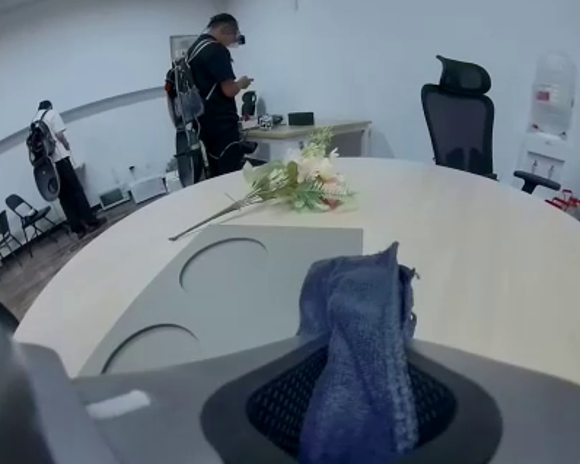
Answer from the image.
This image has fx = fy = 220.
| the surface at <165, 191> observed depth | 10 ft |
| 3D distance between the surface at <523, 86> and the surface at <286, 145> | 6 ft |
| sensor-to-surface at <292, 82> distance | 8 ft |
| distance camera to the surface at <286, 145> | 5 ft |
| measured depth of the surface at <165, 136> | 11 ft |
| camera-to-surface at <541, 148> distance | 2 ft |
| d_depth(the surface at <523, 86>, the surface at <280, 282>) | 2 ft |
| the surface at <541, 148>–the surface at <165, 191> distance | 13 ft |
